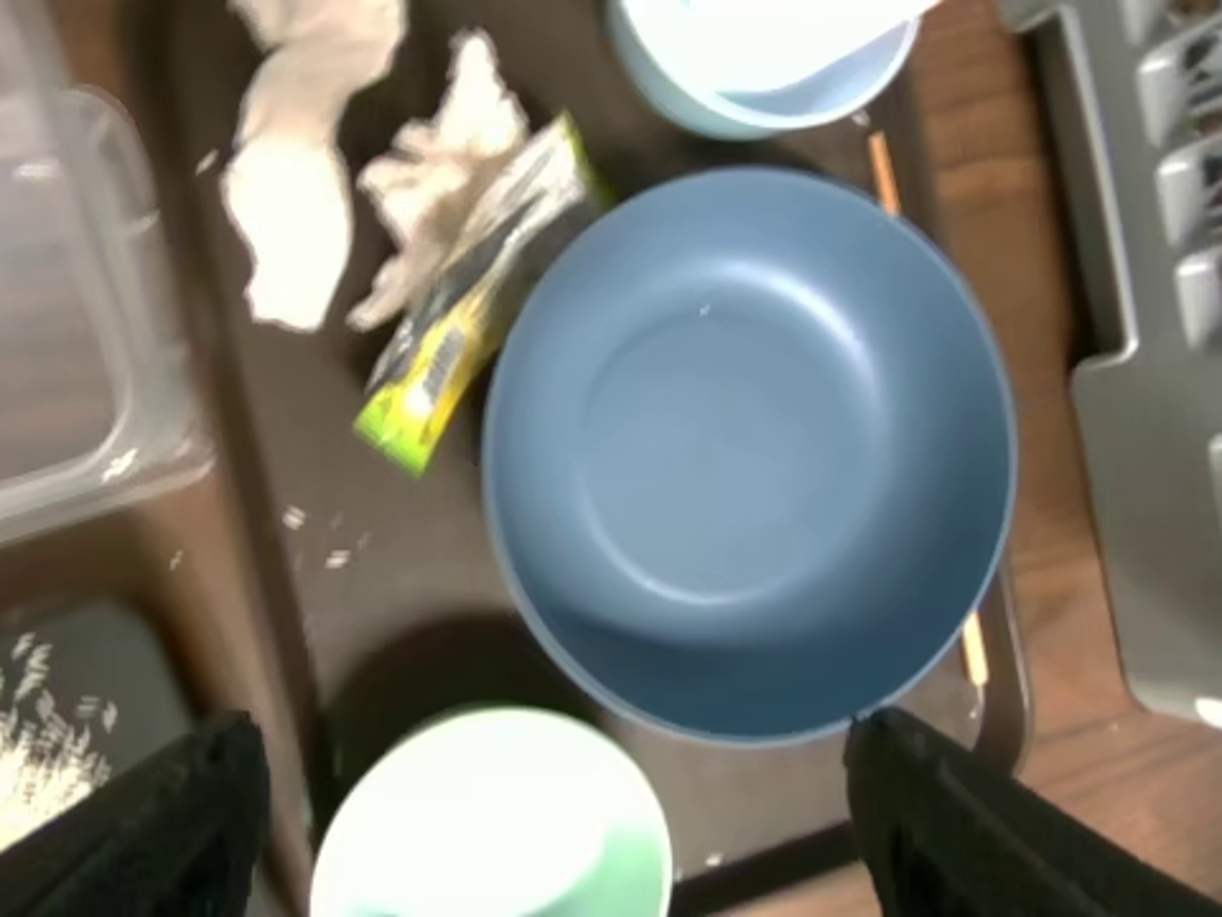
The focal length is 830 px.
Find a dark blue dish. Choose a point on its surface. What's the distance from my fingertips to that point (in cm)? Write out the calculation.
Where the fingertips would meet: at (544, 753), depth ≈ 9.5 cm
Dark blue dish: at (754, 424), depth ≈ 33.6 cm
Forward = object depth − fingertip depth = 33.6 − 9.5 = 24.1 cm
Right of the fingertips ≈ 8.3 cm
Down from the fingertips ≈ -4.8 cm
Straight-line distance = √(forward² + right² + down²) = √(24.1² + 8.3² + (-4.8)²) = 25.9 cm
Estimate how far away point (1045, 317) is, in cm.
37.0
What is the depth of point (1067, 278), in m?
0.373
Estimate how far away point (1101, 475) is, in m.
0.368
